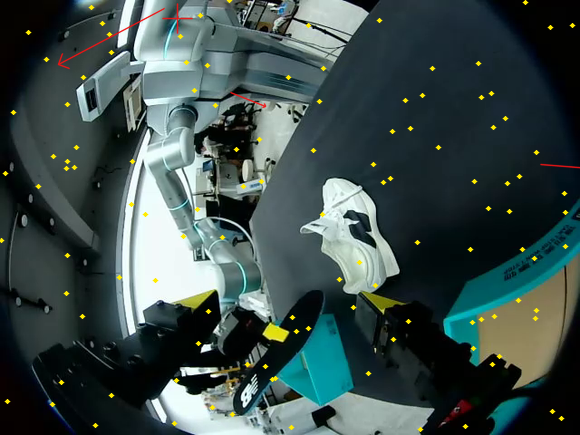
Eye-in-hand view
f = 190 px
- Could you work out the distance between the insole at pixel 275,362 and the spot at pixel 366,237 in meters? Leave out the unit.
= 0.282
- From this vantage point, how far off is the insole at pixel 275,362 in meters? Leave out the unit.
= 0.230
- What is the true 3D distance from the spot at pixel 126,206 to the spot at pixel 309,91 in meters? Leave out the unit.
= 3.518
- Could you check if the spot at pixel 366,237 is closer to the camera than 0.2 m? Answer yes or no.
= no
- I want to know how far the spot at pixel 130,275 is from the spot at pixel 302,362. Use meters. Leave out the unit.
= 3.365
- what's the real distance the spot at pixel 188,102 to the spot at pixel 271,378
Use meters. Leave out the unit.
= 0.904
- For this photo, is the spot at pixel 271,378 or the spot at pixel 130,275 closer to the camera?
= spot at pixel 271,378
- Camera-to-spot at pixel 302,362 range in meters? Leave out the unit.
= 0.743
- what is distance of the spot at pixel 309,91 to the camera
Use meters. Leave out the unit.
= 0.782
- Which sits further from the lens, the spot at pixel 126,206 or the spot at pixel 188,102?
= spot at pixel 126,206
